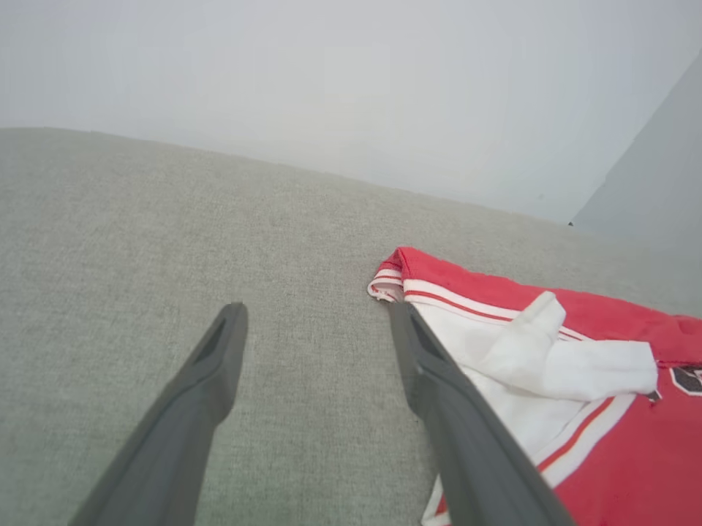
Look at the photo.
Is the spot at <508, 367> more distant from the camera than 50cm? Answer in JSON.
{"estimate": false}
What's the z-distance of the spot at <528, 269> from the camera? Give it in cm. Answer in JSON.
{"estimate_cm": 33.8}
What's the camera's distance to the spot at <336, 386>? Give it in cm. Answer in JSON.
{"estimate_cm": 19.7}
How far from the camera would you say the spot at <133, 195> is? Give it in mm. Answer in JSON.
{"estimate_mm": 280}
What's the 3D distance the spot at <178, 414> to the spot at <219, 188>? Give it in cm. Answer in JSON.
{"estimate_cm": 28.6}
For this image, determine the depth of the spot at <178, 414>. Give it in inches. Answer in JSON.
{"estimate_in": 2.6}
